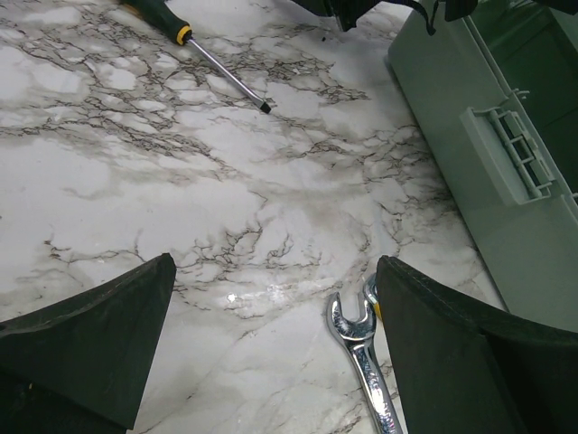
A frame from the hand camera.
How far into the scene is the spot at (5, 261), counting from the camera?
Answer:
21.3 cm
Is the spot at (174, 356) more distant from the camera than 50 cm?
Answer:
no
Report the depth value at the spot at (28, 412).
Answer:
6.6 cm
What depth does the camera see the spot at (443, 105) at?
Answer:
36.6 cm
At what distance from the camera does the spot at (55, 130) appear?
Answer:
25.3 cm
